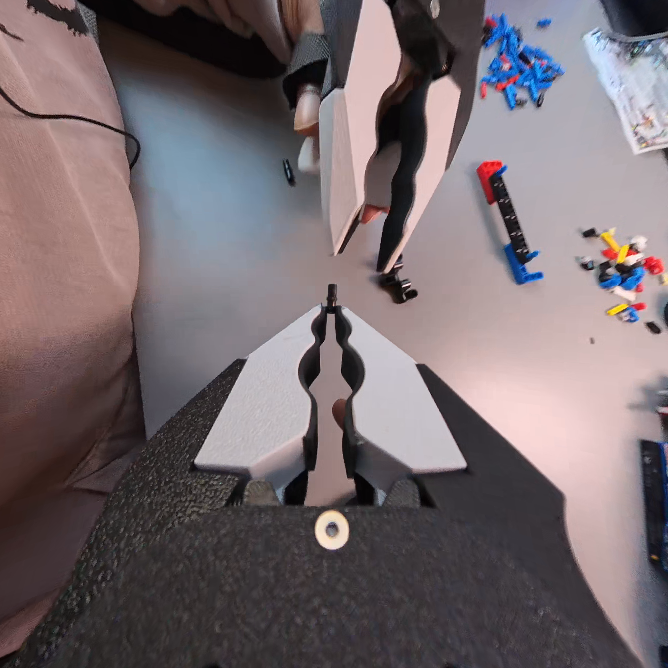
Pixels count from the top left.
From where the picture was taken, the grey table seen at <216, 202> is about 0.204m away.
The range from the camera to the surface at <643, 636> is 0.216m.
Going straight from the grey table seen at <216, 202> to the surface at <643, 636> covers 0.462m.
A string stretched from the surface at <360, 426> to the surface at <583, 350> would measure 0.287m.
The surface at <329, 381> is at a depth of 0.199m.
